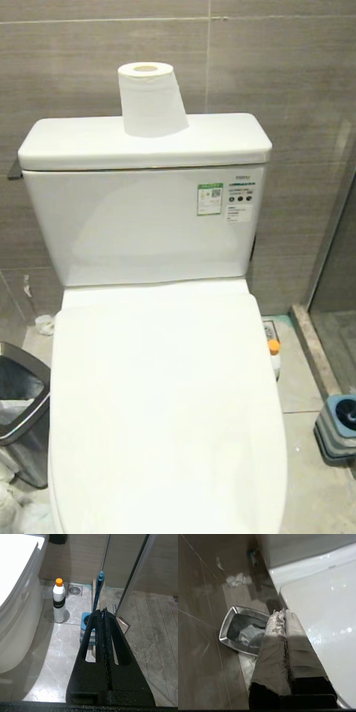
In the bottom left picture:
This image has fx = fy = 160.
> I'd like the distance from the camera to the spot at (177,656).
Roughly 827 mm.
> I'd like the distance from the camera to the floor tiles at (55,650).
Roughly 811 mm.
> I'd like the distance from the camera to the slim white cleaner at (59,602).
Roughly 783 mm.
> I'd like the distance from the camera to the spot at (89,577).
Roughly 1065 mm.
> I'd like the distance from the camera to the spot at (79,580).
Roughly 1083 mm.
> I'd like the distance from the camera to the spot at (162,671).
Roughly 774 mm.
